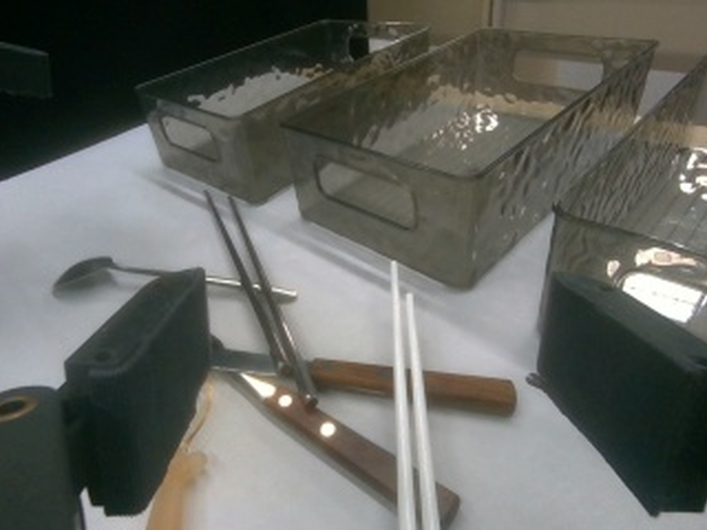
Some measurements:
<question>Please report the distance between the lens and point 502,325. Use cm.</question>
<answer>26.5cm</answer>
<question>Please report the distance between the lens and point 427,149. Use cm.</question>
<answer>43.8cm</answer>
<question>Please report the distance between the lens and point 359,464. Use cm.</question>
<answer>19.9cm</answer>
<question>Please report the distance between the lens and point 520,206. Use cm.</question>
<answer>29.5cm</answer>
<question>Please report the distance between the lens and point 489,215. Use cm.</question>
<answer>26.8cm</answer>
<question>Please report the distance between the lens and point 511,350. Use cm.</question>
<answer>25.2cm</answer>
